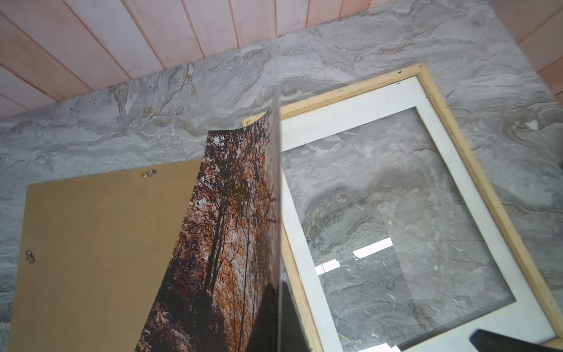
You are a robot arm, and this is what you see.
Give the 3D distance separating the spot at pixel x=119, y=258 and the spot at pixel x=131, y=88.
27.5 cm.
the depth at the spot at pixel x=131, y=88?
35.9 cm.
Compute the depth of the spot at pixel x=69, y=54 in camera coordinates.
30.5 cm.
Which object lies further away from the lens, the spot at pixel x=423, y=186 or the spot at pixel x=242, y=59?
The spot at pixel x=242, y=59.
